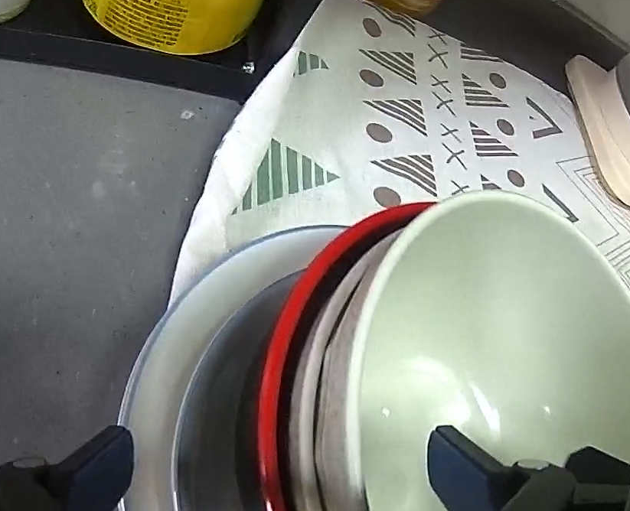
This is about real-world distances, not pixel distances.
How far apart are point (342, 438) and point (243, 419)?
7.8cm

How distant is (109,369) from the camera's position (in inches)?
8.93

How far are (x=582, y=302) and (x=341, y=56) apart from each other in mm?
236

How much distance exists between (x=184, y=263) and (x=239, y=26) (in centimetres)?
12.4

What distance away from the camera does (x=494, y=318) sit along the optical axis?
0.20 m

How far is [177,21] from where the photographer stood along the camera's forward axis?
0.815 ft

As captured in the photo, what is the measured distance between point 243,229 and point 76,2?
15.6cm

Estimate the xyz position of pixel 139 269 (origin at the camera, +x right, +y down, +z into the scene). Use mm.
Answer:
(-79, 6, 250)

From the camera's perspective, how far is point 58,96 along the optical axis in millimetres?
261

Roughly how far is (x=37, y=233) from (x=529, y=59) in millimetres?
433

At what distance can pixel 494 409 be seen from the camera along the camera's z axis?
206 mm

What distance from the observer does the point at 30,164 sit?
0.24 meters

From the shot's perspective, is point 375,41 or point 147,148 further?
point 375,41

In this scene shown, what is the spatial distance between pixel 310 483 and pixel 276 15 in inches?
8.85

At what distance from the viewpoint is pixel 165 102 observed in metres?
0.29

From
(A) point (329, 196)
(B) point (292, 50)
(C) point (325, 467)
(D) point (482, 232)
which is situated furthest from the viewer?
(A) point (329, 196)

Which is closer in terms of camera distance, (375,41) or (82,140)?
(82,140)

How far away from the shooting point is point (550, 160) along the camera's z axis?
0.43 m

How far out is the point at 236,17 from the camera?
261 mm

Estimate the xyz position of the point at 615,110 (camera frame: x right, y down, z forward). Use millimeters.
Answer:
(273, -135, 456)

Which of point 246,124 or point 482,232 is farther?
point 246,124

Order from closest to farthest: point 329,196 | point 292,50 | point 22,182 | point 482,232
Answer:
point 482,232 < point 22,182 < point 292,50 < point 329,196

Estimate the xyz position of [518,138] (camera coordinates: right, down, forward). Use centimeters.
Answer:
(15.9, -9.2, 42.0)
